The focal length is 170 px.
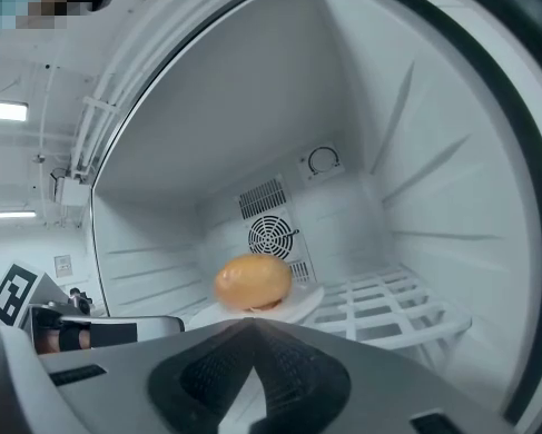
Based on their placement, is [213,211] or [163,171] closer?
[163,171]

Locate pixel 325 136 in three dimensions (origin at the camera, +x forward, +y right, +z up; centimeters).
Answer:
(24.8, 8.5, 12.5)

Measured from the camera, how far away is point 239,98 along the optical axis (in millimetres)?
158

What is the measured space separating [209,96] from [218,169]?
0.459ft

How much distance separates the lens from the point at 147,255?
0.24 meters

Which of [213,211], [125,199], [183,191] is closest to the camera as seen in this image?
[125,199]

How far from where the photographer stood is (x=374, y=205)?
218 mm

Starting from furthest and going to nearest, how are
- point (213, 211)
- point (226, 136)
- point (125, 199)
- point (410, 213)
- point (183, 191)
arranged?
point (213, 211) > point (183, 191) > point (125, 199) > point (226, 136) > point (410, 213)

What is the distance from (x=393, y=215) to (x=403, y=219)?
0.089 ft

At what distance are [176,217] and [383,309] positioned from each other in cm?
36.5

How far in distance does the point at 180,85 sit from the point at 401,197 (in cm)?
22.3

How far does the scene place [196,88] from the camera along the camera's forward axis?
0.13 m

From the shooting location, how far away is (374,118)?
12.7cm

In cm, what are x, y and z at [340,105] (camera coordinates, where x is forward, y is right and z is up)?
(18.8, 8.7, 14.0)

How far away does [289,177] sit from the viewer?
10.91 inches

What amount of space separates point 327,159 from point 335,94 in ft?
0.32

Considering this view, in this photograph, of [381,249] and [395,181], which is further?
[381,249]

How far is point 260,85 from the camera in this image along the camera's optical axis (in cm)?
14.9

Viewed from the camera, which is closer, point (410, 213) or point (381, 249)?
point (410, 213)

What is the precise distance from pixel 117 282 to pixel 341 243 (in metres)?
0.34

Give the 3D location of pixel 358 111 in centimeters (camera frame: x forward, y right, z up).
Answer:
(15.3, 9.1, 10.9)

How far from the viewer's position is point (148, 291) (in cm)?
21.9

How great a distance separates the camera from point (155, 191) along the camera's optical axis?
264mm
